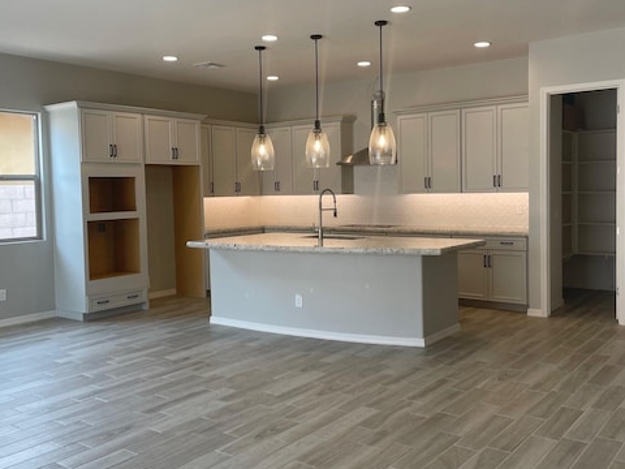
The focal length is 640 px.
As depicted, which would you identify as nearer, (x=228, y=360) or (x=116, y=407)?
(x=116, y=407)

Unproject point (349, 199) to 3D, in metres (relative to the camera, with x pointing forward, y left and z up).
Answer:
(8.94, -0.52, 0.48)

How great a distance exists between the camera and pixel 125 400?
4379 mm

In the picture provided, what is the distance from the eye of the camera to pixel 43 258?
7.20 meters

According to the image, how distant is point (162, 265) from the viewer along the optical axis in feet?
28.6

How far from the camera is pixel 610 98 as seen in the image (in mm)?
8273

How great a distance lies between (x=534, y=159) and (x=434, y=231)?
4.66 ft

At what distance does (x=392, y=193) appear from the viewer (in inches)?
337

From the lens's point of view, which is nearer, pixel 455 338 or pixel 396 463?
pixel 396 463

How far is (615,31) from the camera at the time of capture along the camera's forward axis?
20.0 feet

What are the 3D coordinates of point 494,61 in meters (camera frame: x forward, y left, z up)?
(7.62, -2.16, 2.05)

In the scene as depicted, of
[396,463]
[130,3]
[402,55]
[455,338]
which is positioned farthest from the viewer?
[402,55]

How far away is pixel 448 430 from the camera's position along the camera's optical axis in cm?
373

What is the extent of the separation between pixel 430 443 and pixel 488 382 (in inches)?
48.0

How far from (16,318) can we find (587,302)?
21.1 ft

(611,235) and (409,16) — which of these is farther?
(611,235)

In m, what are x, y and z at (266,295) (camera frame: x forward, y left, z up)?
(6.40, 0.46, -0.60)

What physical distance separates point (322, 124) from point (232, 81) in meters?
1.35

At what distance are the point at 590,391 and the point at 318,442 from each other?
6.57 feet

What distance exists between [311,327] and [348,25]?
2817mm

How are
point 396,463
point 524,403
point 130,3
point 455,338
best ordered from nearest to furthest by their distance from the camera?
point 396,463 < point 524,403 < point 130,3 < point 455,338

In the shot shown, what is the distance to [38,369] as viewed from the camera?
5202mm

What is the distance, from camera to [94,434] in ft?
12.4
